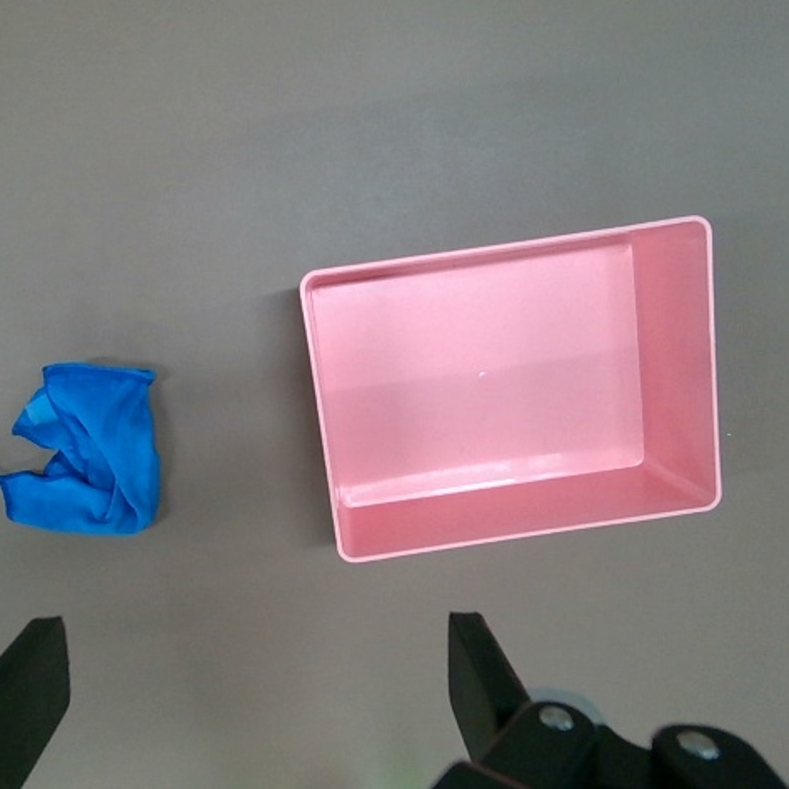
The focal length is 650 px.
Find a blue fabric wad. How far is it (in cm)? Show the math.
Position in the image: (90, 414)
Endpoints: (62, 364), (62, 531)
Size in pixels = 531 - 364 = 167 px
True size ~ 16.1 cm
Distance = focal length * true size / size in pixels = 650 * 16.1 / 167 = 62.7 cm
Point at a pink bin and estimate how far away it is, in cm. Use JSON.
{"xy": [514, 389], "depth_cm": 61.1}
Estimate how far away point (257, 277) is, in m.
0.60
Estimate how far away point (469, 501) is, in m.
0.61
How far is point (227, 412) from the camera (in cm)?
61.9
